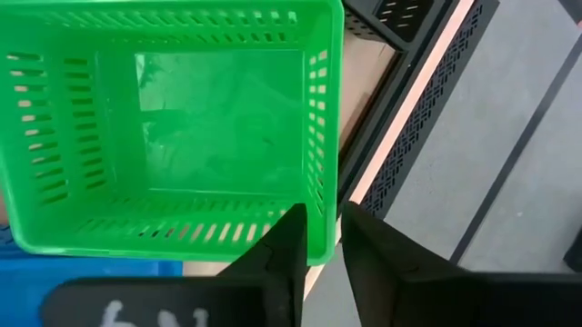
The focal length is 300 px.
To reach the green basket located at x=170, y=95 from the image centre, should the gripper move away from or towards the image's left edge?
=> towards
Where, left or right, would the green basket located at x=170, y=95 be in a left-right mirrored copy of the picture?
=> right
